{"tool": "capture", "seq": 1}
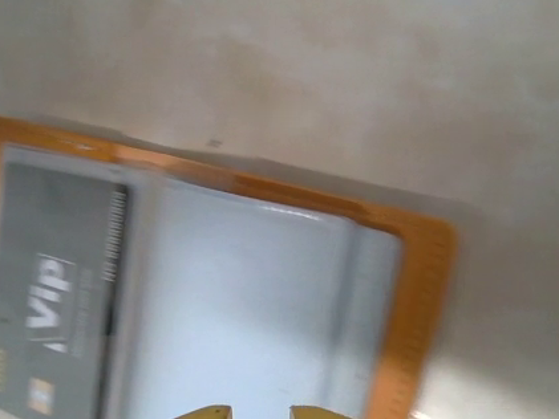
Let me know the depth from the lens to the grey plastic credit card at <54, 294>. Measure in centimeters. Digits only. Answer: 16.3
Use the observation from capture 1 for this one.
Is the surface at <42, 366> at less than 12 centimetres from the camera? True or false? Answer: false
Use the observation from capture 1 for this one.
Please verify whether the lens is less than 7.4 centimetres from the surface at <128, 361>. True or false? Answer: false
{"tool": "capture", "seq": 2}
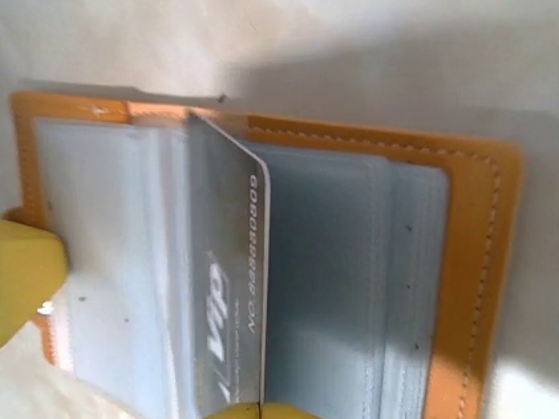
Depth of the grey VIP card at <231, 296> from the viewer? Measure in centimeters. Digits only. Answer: 11.8
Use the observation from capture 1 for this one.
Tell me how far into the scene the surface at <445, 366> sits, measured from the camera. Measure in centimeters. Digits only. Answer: 12.9
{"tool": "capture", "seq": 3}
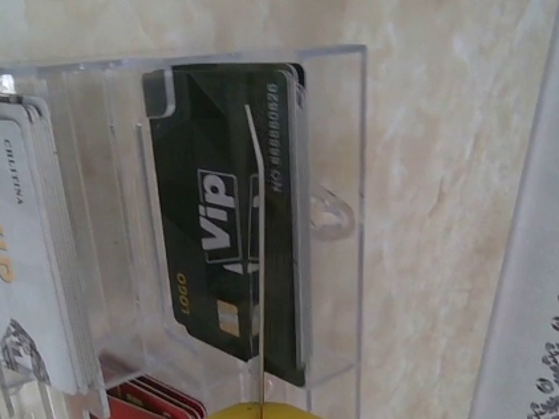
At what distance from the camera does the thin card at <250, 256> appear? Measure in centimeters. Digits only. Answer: 14.7
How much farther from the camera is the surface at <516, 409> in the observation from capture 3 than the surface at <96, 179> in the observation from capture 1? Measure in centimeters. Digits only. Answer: 32.4
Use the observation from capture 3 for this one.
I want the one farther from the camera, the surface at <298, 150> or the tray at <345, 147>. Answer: tray at <345, 147>
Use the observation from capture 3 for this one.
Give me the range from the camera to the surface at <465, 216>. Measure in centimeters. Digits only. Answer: 38.6
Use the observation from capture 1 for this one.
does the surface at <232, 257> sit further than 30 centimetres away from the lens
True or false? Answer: false
